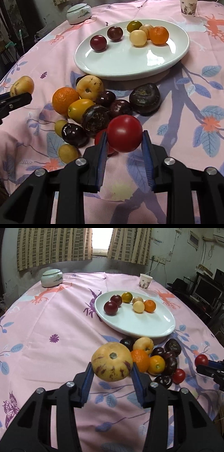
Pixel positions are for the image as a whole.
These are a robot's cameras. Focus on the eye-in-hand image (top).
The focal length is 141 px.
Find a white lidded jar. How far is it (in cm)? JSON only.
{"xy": [78, 14], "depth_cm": 56.5}
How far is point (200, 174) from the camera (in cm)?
6.6
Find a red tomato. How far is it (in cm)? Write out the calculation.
Pixel: (124, 133)
Opposite edges: (124, 114), (124, 152)
Size in pixels = 152 - 114 = 38 px
Actual size ~ 3.1 cm
Distance from the camera = focal length * actual size / size in pixels = 141 * 3.1 / 38 = 11.5 cm
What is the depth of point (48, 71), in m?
0.34
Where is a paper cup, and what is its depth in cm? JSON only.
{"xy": [188, 4], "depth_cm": 36.9}
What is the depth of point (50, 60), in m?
0.39
